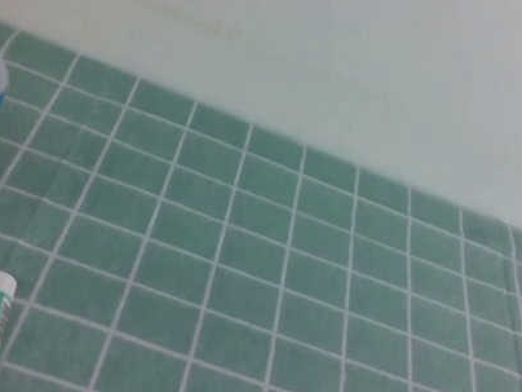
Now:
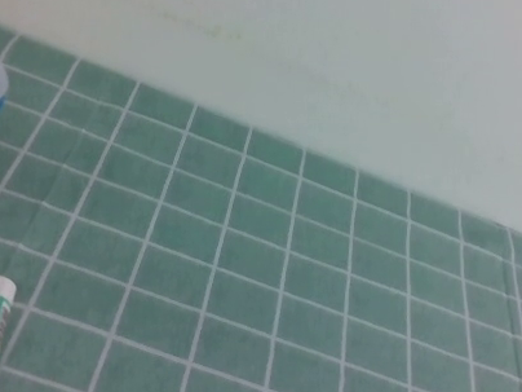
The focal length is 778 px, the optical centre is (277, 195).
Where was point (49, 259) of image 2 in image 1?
[50, 255]
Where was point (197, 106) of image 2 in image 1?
[197, 102]
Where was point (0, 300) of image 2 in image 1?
[1, 296]
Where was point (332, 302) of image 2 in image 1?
[333, 298]
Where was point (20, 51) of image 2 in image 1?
[20, 46]
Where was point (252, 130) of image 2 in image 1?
[253, 126]
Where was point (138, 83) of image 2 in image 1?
[139, 79]
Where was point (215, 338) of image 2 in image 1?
[215, 334]
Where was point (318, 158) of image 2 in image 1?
[319, 155]
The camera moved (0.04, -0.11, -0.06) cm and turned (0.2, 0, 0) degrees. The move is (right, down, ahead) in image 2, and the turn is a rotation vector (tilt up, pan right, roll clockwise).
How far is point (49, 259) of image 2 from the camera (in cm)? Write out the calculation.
Same point in image 1: (50, 255)
Lens distortion: small
Without the rotation = (50, 255) rotated by (-0.2, 0, 0) degrees = (50, 258)
Parallax in x = 50 - 49 = 1 px, too small to triangulate
Depth ≈ 48.1 cm
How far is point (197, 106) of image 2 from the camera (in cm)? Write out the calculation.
Same point in image 1: (197, 102)
Lens distortion: small
Without the rotation = (197, 102) rotated by (-0.2, 0, 0) degrees = (197, 105)
Parallax in y = 105 - 106 = -1 px, too small to triangulate
Depth ≈ 64.8 cm
